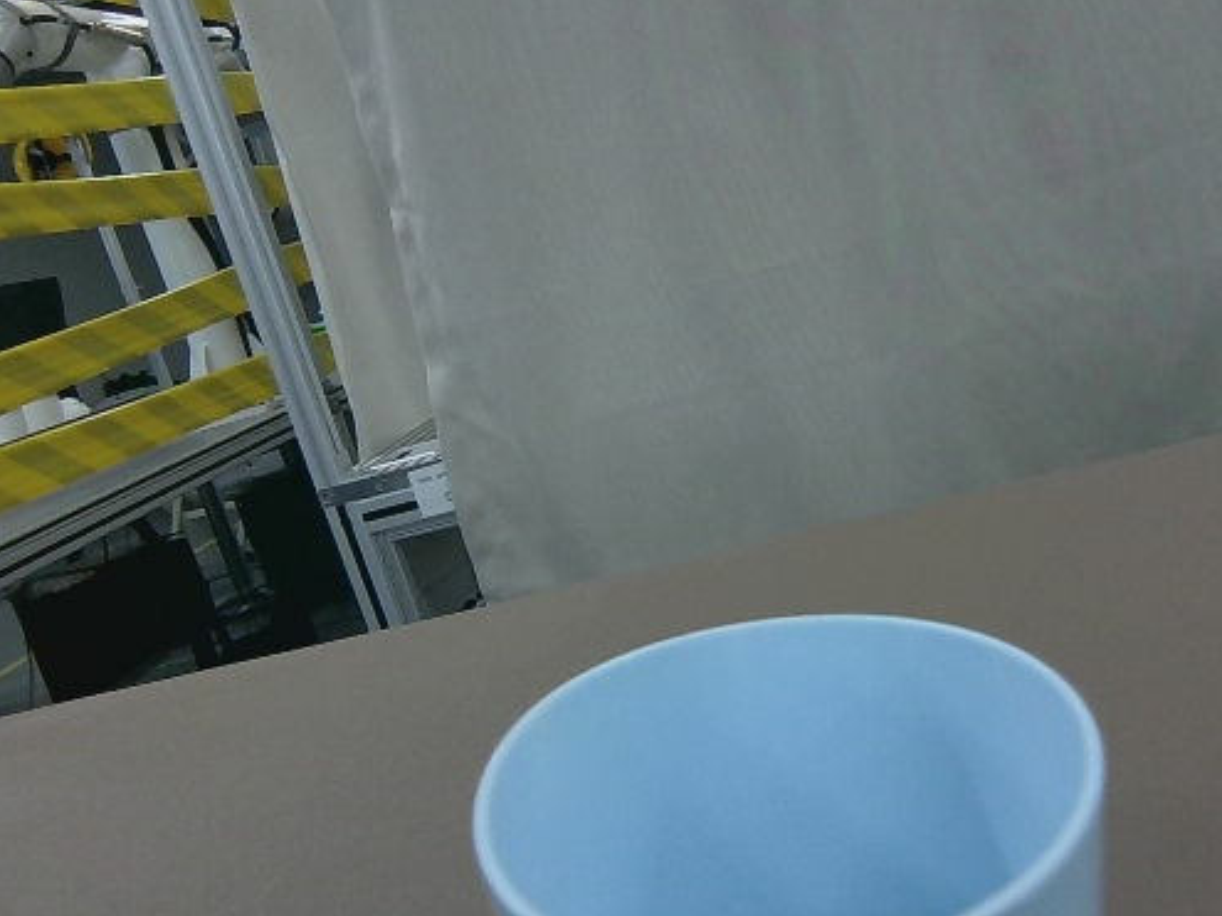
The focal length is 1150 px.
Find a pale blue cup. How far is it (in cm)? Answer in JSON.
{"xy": [835, 806], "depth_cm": 18.7}
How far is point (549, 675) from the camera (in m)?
0.428
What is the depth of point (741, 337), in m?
1.068
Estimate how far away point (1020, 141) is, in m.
1.005
